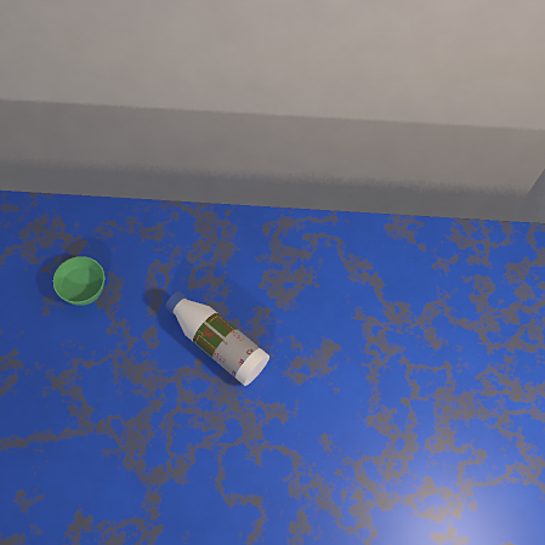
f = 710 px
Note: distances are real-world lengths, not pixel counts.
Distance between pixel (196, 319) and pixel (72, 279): 7.9 inches
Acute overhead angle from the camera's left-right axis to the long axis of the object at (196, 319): 40°
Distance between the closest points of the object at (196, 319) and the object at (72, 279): 3.7 inches
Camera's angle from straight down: 26°
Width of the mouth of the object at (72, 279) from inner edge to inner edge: 2.6 inches
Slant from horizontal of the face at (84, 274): 1°
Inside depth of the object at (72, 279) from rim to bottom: 0.8 inches
